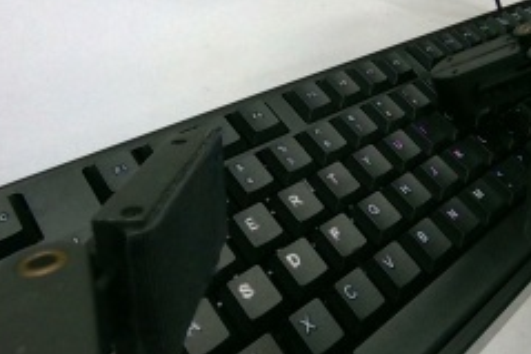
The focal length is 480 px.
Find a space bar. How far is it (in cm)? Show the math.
Location: (414, 335)
Opposite edges: (429, 286), (461, 323)
Span in the image = sqrt((461 - 429)^2 + (323 - 286)^2) = 49 px
Real span: about 1.6 cm
Distance = focal length * real span / span in the image = 480 * 1.6 / 49 = 15.7 cm
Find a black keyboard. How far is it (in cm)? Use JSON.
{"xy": [376, 261], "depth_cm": 16.7}
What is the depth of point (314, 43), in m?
0.280
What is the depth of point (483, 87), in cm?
21.8
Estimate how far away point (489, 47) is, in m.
0.227
